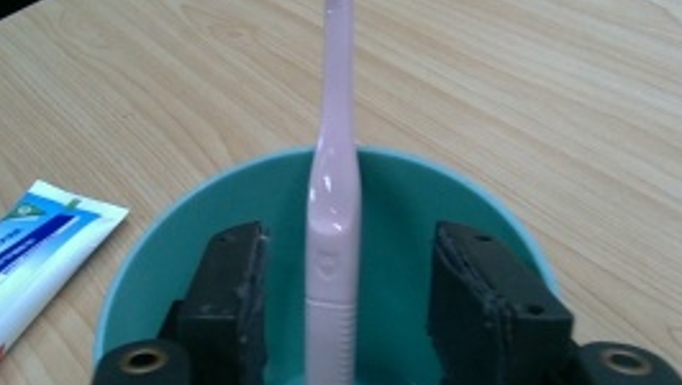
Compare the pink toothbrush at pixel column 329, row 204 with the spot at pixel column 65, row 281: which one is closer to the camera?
the pink toothbrush at pixel column 329, row 204
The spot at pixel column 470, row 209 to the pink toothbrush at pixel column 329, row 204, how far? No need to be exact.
4 cm
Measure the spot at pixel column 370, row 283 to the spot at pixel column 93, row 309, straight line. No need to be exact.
13 cm
